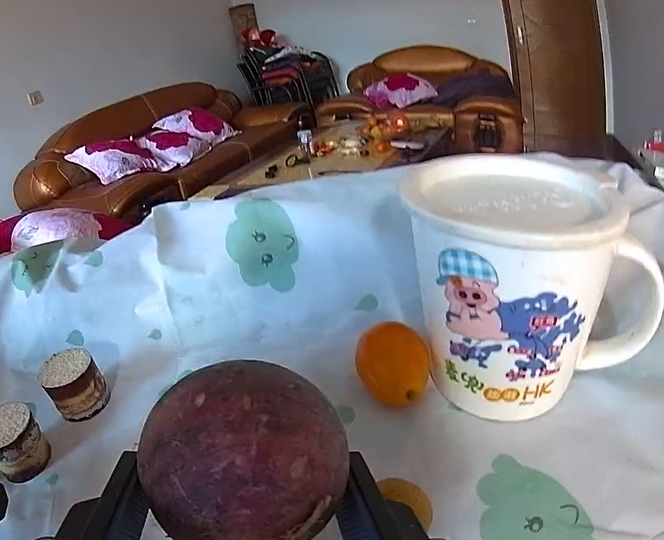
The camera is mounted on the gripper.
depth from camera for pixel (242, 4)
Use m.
Its depth is about 4.025 meters.
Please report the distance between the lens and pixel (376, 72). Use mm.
Approximately 3649 millimeters.
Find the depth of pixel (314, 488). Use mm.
About 85 millimeters.
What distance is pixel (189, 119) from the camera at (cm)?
I'd estimate 287.3 centimeters.
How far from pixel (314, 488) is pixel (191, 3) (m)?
They're about 4.450 meters apart.
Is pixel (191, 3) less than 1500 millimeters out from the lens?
no
